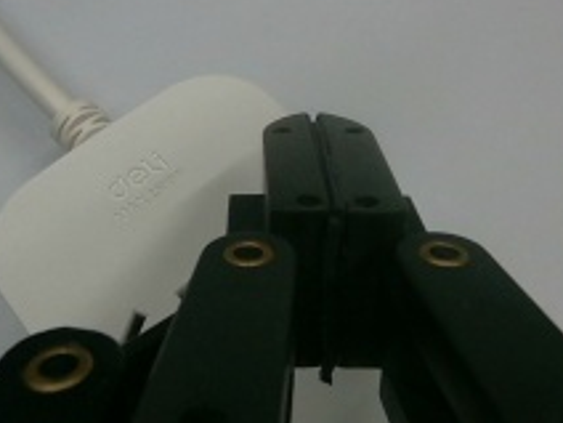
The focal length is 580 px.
Input: Is the camera more than 2 inches away from the strip near (110, 219)?
(A) Yes
(B) No
Output: (A) Yes
Input: Is the spot at pixel (545, 14) less than 5 inches out from the lens?
(A) Yes
(B) No
Output: (B) No
Input: Next, the distance between the strip near (110, 219) and the spot at pixel (197, 291). Round it.
Output: 2 inches.
Input: What is the true 3D distance from the spot at pixel (431, 195) to the spot at pixel (49, 371)?
(A) 5 inches
(B) 8 inches
Output: (A) 5 inches
